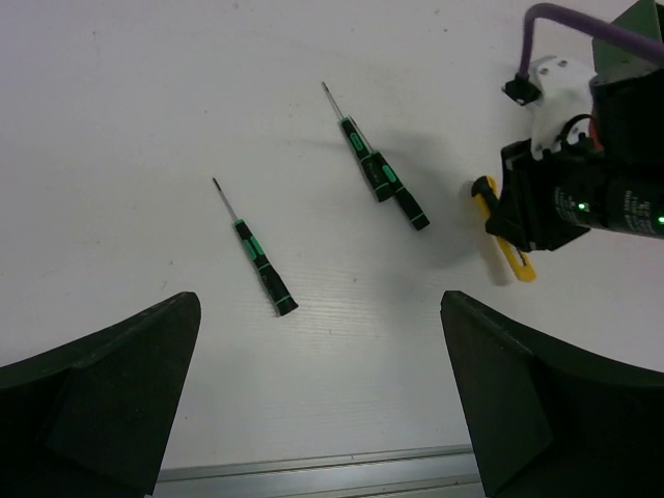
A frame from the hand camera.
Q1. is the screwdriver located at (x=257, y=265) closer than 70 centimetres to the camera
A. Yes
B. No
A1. A. Yes

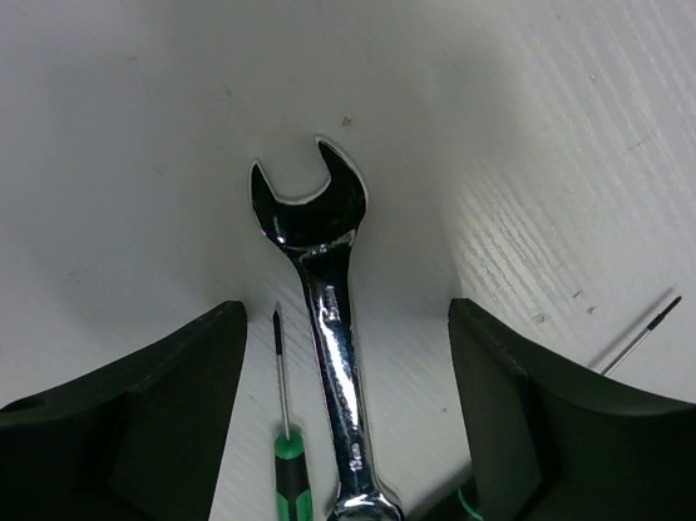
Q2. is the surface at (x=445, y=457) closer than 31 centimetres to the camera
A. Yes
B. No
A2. A. Yes

